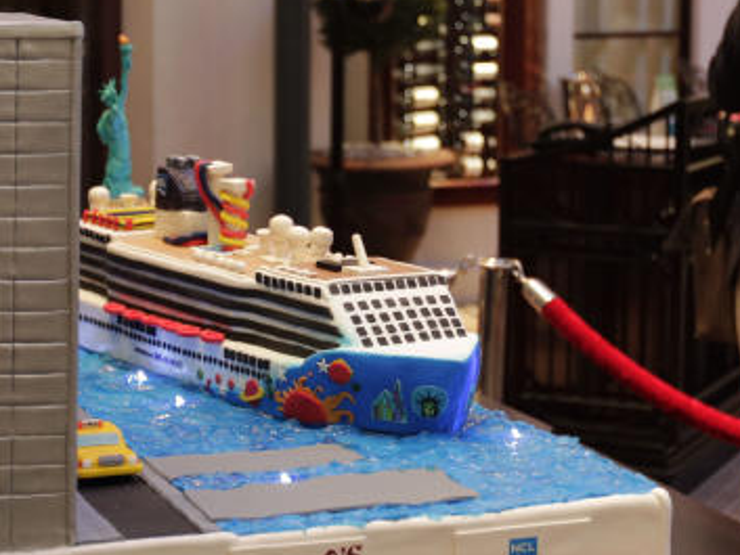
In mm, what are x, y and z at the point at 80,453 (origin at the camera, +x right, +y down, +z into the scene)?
(-288, 174, 1845)

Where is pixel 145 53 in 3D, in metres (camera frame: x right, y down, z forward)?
(-1.08, -1.08, 8.75)

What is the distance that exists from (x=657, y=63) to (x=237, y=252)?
381 inches

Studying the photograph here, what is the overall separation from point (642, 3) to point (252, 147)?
335 centimetres

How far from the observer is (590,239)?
6059 millimetres

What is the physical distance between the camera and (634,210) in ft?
19.6

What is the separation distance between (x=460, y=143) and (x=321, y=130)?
0.90 meters

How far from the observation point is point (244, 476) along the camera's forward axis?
1.89 meters

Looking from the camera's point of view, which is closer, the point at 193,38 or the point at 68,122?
the point at 68,122

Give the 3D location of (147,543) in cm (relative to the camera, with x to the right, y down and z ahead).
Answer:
(-20, 23, 163)

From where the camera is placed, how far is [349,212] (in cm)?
943

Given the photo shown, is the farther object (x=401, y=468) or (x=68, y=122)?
(x=401, y=468)

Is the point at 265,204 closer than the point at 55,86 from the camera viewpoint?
No

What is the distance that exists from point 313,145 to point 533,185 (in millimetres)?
3880

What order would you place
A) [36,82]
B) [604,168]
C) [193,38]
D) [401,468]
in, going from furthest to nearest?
[193,38]
[604,168]
[401,468]
[36,82]

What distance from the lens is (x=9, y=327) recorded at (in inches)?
61.1

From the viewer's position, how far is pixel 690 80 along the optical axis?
10218mm

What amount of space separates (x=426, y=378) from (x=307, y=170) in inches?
260

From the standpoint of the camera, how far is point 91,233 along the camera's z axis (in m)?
2.65

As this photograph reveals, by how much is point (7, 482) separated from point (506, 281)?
67.8 inches

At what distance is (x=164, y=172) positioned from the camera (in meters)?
2.66

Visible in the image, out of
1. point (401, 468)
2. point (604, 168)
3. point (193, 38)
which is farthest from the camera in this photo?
point (193, 38)

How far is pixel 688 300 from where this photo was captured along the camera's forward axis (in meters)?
5.99
